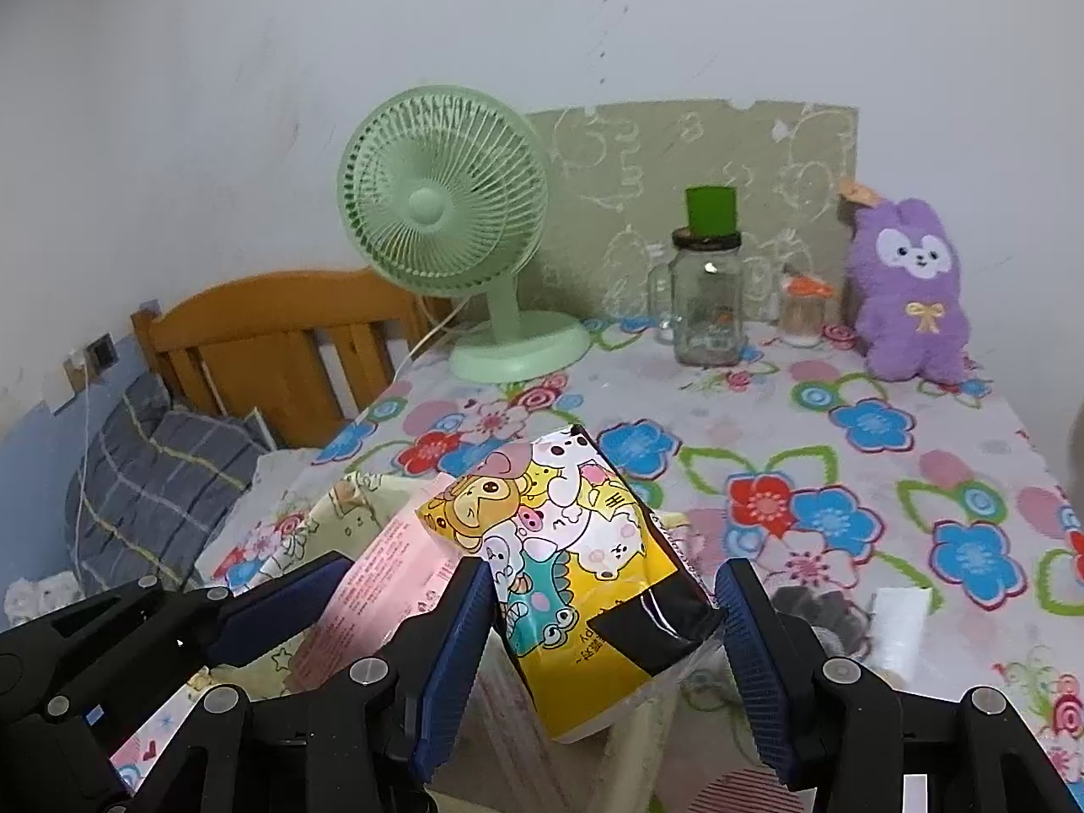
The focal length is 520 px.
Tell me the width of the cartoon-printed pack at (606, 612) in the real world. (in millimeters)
The cartoon-printed pack at (606, 612): about 42 mm.
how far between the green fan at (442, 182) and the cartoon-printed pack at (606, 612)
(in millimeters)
I'd say 418 mm.
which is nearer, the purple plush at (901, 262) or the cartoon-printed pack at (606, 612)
That's the cartoon-printed pack.
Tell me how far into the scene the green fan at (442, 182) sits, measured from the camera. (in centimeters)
Its depth is about 39.9 cm.
